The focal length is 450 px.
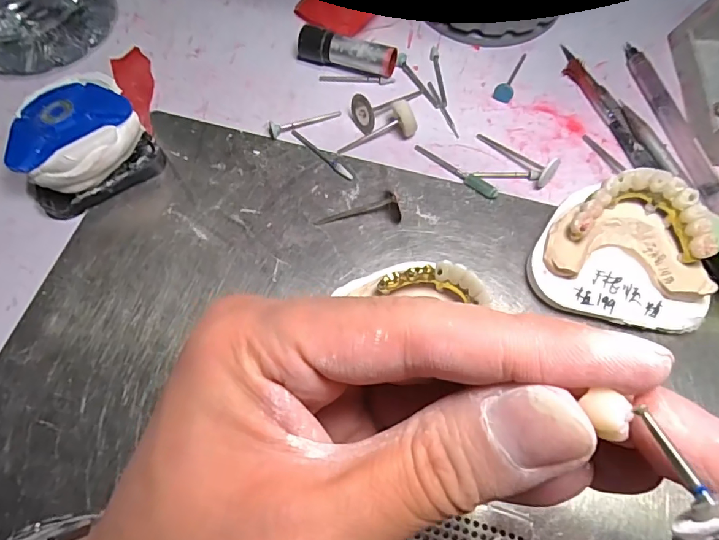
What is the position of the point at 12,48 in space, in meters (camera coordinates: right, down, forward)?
(-0.214, -0.137, 0.276)

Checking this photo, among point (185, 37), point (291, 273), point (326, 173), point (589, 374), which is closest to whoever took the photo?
point (589, 374)

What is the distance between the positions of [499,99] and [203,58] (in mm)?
187

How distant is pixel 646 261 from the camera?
0.21 meters

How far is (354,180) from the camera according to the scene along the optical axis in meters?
0.25

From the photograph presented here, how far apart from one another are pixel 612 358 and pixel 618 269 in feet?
0.53

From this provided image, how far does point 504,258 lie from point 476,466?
157 millimetres

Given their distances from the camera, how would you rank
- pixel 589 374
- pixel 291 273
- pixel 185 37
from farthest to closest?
pixel 185 37, pixel 291 273, pixel 589 374

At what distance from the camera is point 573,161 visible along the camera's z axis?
25.0cm

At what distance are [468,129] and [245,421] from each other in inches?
8.68

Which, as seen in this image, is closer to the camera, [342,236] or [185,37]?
[342,236]

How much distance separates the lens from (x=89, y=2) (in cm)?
27.0

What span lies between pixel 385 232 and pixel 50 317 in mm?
172

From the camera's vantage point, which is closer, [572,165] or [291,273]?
[291,273]

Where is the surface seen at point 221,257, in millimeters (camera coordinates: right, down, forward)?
(-71, -6, 230)

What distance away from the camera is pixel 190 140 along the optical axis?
259 millimetres

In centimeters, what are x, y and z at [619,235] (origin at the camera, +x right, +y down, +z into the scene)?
(12.5, -1.6, 21.5)

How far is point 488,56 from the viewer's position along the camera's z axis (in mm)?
283

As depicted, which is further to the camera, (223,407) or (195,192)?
(195,192)

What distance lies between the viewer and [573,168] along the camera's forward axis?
0.814 feet

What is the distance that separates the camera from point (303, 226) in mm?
236

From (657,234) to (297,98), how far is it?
0.21m

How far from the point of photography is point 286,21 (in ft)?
0.97
